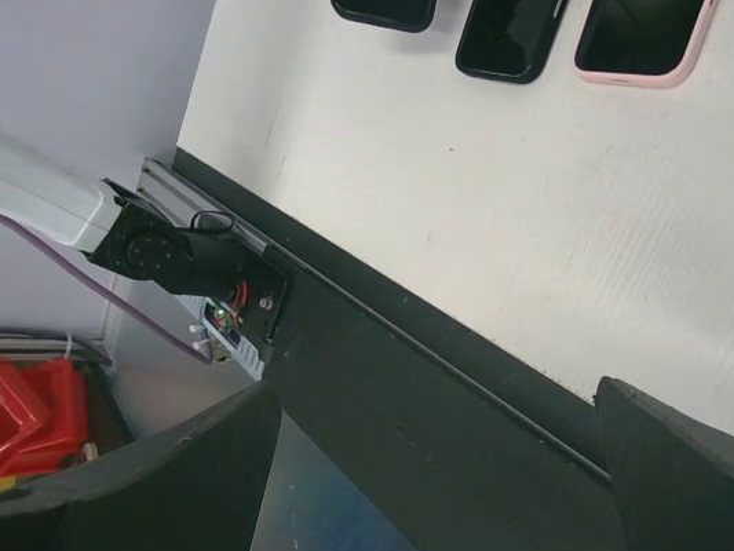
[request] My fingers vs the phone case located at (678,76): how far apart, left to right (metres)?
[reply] 0.13 m to the right
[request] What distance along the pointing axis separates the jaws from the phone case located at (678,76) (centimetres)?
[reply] 22 cm
